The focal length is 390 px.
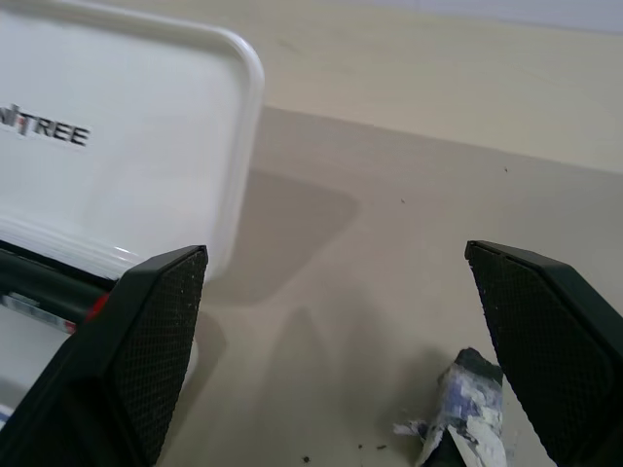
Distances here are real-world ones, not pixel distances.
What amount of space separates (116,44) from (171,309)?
103 mm

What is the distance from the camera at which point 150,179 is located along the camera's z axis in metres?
0.137

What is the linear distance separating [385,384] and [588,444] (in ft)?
0.266

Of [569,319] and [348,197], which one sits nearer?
[569,319]

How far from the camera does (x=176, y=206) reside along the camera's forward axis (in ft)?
0.448

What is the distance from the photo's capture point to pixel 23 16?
13.5 cm

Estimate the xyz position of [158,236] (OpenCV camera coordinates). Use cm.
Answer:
(-5.4, 0.1, 14.0)

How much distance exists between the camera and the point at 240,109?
0.127 metres

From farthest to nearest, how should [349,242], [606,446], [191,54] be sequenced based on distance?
[349,242] → [191,54] → [606,446]

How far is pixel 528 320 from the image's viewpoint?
76mm

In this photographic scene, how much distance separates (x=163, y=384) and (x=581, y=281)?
0.270ft

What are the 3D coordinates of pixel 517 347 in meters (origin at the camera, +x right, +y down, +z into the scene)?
(0.044, 0.024, 0.080)

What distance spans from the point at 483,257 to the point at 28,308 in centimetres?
14.7

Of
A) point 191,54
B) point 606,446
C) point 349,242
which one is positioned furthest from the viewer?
point 349,242

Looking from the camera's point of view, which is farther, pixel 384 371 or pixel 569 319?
pixel 384 371

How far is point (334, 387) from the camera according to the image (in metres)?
0.137

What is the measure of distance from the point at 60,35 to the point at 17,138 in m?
0.043

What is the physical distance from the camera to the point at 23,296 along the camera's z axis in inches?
5.13

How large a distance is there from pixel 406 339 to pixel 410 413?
1.04 inches

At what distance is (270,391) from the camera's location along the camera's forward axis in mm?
134

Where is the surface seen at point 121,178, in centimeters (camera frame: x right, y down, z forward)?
(-6.8, -2.0, 13.9)

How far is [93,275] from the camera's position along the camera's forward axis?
0.132 metres

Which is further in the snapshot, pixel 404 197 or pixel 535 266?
pixel 404 197
